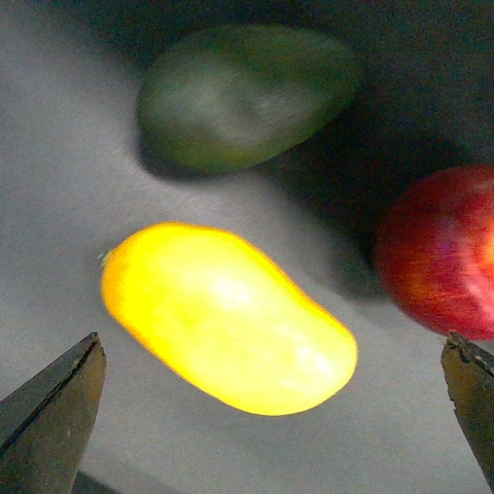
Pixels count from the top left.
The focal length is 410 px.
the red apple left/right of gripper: right
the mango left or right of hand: left
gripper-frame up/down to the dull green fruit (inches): 1.8 up
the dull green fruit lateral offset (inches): 0.1 left
